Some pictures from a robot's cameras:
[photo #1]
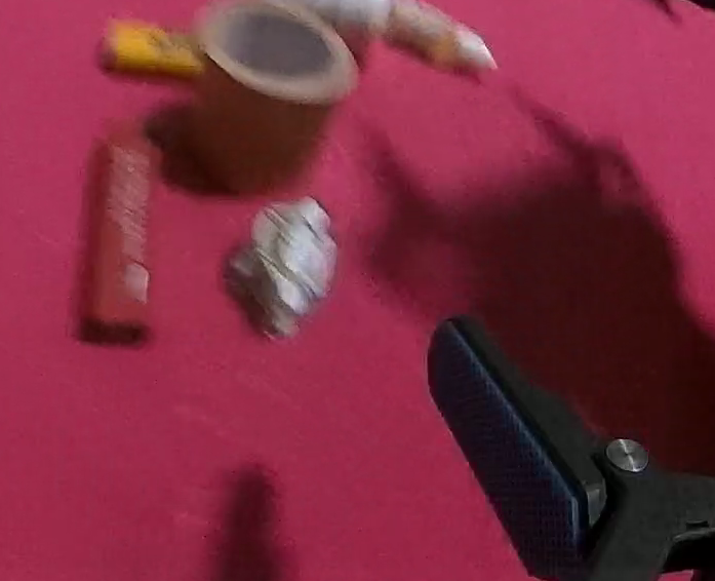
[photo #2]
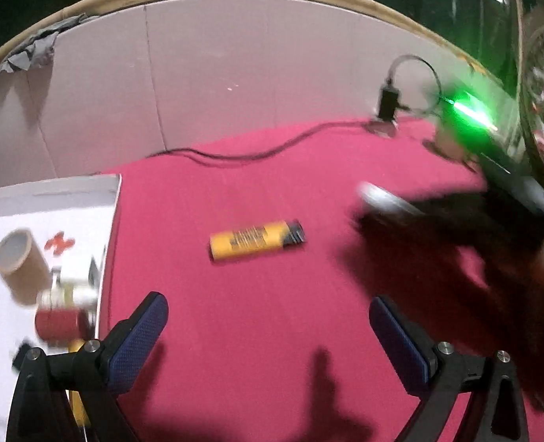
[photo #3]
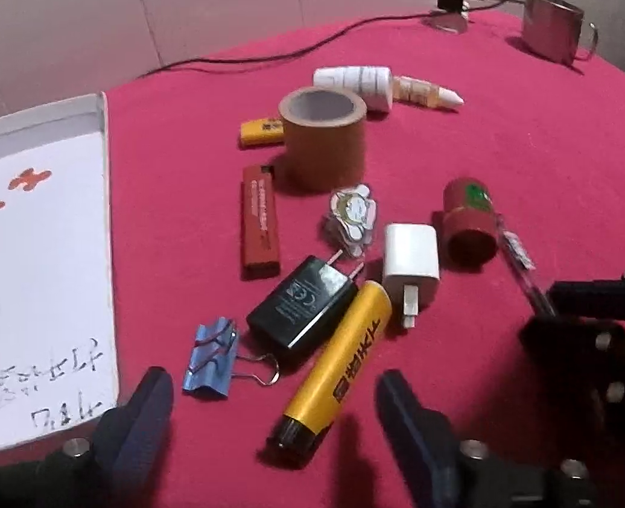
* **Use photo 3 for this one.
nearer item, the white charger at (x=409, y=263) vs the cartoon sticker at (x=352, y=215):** white charger
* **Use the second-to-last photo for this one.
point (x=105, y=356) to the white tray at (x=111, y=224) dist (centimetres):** 15.3
